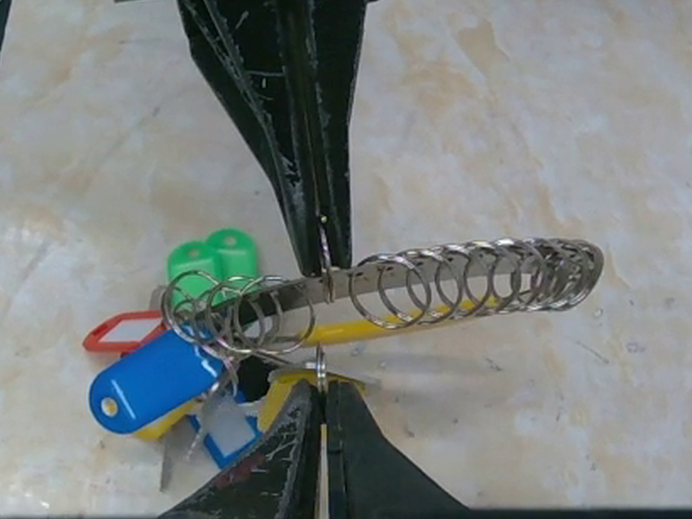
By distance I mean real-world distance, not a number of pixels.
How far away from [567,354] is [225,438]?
6.64 inches

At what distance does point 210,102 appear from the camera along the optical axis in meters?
0.32

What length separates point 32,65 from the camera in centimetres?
30.4

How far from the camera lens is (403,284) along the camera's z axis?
175 mm

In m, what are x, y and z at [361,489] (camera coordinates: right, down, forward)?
(0.002, 0.030, 0.084)

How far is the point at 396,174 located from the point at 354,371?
10.5cm

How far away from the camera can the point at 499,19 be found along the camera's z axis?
40.1 centimetres

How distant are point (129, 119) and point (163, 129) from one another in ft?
0.05

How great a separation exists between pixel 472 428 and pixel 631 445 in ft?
0.27

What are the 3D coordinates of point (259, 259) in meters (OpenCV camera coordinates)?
(-0.038, 0.000, 0.293)

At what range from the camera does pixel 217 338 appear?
0.19 metres

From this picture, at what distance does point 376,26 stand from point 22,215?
21.0cm

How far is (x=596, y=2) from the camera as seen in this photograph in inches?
17.04

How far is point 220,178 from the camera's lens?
0.30 m

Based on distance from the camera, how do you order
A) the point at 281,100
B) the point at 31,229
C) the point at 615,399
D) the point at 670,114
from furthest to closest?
the point at 670,114 > the point at 615,399 > the point at 31,229 > the point at 281,100

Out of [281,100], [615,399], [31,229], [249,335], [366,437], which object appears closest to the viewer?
[366,437]

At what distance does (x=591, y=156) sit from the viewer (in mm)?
375

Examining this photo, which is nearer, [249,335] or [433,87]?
[249,335]

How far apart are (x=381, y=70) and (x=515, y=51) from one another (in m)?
0.09

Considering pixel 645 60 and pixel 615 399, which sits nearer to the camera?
pixel 615 399

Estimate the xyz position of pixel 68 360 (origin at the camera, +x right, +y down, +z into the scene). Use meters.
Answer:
(-0.107, 0.039, 0.253)

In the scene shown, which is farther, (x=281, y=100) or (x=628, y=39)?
(x=628, y=39)

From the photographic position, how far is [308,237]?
0.17m
